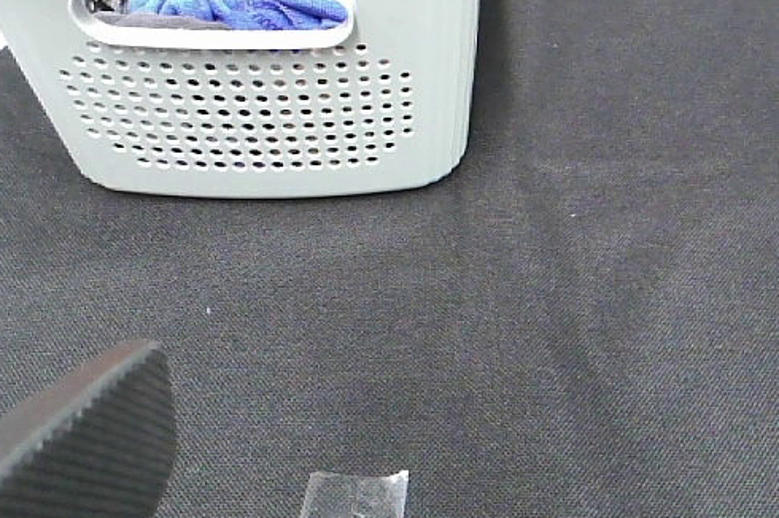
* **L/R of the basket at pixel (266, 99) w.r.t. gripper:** Left
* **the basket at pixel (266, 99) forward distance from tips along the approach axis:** 269 millimeters
